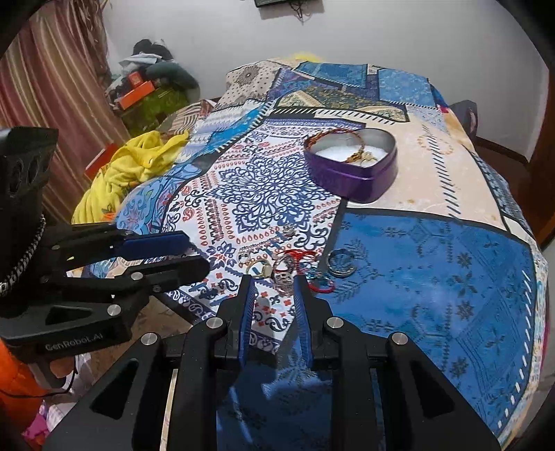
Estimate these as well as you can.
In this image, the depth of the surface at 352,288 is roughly 12.8 cm.
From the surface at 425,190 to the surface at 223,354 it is 20.1 cm.
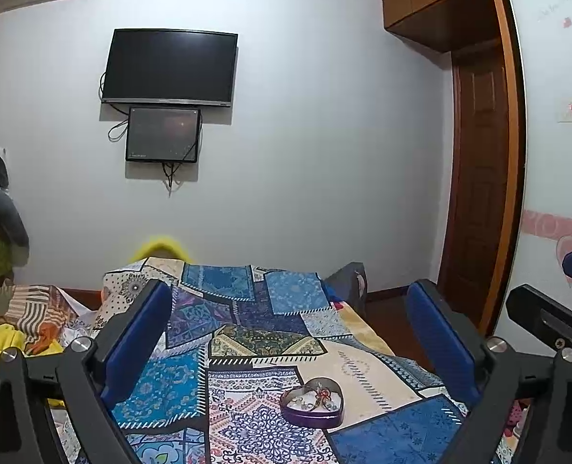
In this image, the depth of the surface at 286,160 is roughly 170.0 cm.
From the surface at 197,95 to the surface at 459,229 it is 202.3 cm.
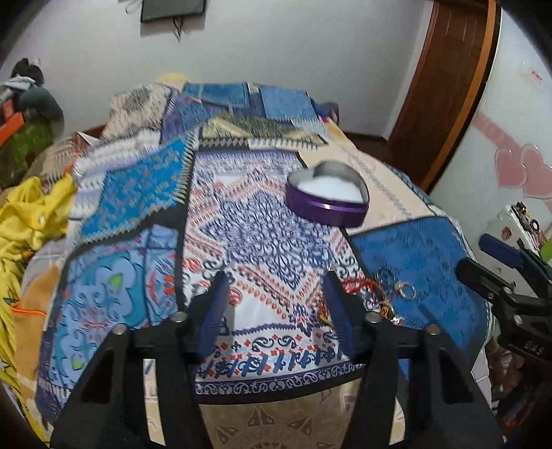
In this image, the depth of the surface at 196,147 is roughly 30.7 cm.
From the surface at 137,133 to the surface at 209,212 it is 40.3 cm.
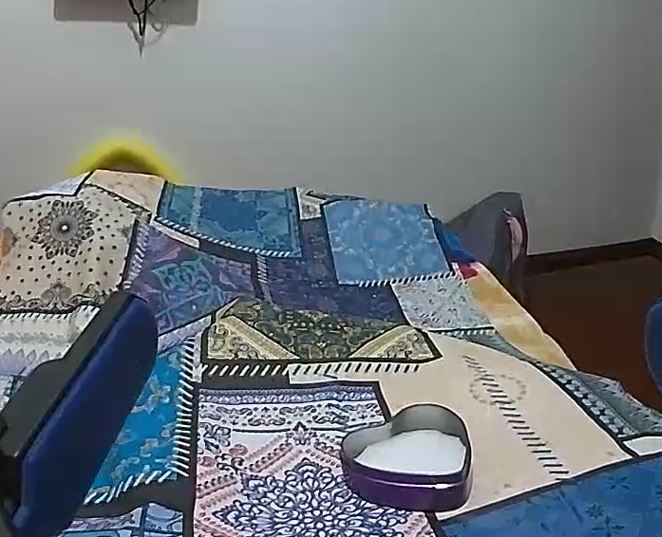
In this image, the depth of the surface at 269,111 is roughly 163.5 cm.
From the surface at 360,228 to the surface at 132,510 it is 73.1 cm.
